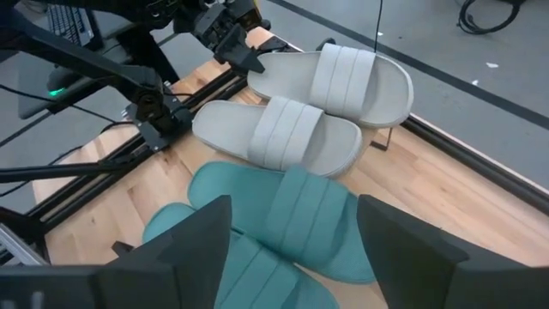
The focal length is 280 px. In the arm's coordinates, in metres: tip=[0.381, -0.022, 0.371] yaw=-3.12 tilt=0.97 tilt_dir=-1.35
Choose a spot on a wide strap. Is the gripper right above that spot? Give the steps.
Wide strap: pixel (285, 129)
Where the gripper would land: (350, 304)
Gap right in the picture ≈ -0.042 m
Gap up in the picture ≈ 0.179 m
Picture right, in the arm's axes = (cos(yaw), sin(yaw)) = (cos(-3.12), sin(-3.12)) = (-1.000, -0.022)
Picture up, in the arm's axes = (-sin(yaw), cos(yaw)) = (0.022, -1.000)
Move = gap right × picture right + gap up × picture up = -0.042 × (-1.000, -0.022) + 0.179 × (0.022, -1.000) = (0.046, -0.178) m
Target = tip + move = (0.381, -0.022) + (0.046, -0.178) = (0.427, -0.200) m
Length of the move = √(0.046² + (-0.178)²) = 0.184 m
Lined up (within 0.02 m)? 0.184 ≥ 0.02, so no
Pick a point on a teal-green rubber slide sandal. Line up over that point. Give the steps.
Teal-green rubber slide sandal: pixel (294, 207)
Where the gripper would land: (350, 304)
Gap right in the picture ≈ -0.036 m
Gap up in the picture ≈ 0.076 m
Picture right, in the arm's axes = (cos(yaw), sin(yaw)) = (cos(-3.12), sin(-3.12)) = (-1.000, -0.022)
Picture up, in the arm's axes = (-sin(yaw), cos(yaw)) = (0.022, -1.000)
Move = gap right × picture right + gap up × picture up = -0.036 × (-1.000, -0.022) + 0.076 × (0.022, -1.000) = (0.038, -0.075) m
Target = tip + move = (0.381, -0.022) + (0.038, -0.075) = (0.419, -0.097) m
Length of the move = √(0.038² + (-0.075)²) = 0.084 m
Lined up before the move (within 0.02 m)? 0.084 ≥ 0.02, so no
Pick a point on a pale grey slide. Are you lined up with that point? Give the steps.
Pale grey slide: pixel (344, 80)
Where the gripper would land: (350, 304)
Gap right in the picture ≈ 0.040 m (measured in the arm's xy plane; from this camera angle, the point appears left of the landing spot)
Gap up in the picture ≈ 0.231 m
Picture right, in the arm's axes = (cos(yaw), sin(yaw)) = (cos(-3.12), sin(-3.12)) = (-1.000, -0.022)
Picture up, in the arm's axes = (-sin(yaw), cos(yaw)) = (0.022, -1.000)
Move = gap right × picture right + gap up × picture up = 0.040 × (-1.000, -0.022) + 0.231 × (0.022, -1.000) = (-0.035, -0.232) m
Target = tip + move = (0.381, -0.022) + (-0.035, -0.232) = (0.346, -0.254) m
Length of the move = √((-0.035)² + (-0.232)²) = 0.235 m
Lined up (within 0.02 m)? 0.235 ≥ 0.02, so no
